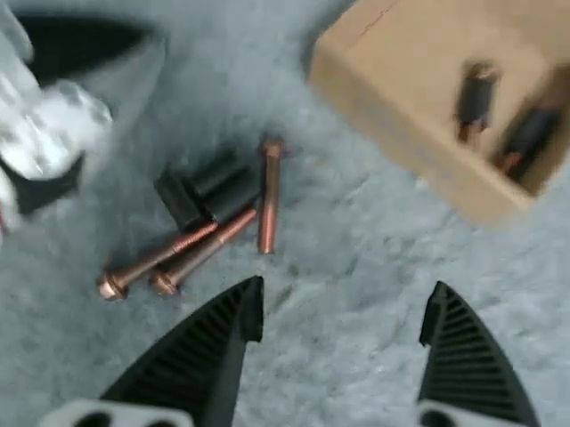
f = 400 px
I need to know which of the spot at pixel <225, 174> and the spot at pixel <293, 18> is farther from the camera.
A: the spot at pixel <225, 174>
B: the spot at pixel <293, 18>
B
I need to know which of the spot at pixel <499, 182> and the spot at pixel <389, 169> is farther from the camera.
A: the spot at pixel <389, 169>
B: the spot at pixel <499, 182>
A
Find the distance between the spot at pixel <506, 306> and the camera.
A: 38.6 inches
B: 19.4 inches
C: 9.8 inches
D: 76.7 inches
C
What distance separates the spot at pixel <207, 154> from the camera?
A: 19.7 inches
B: 10.3 inches
B
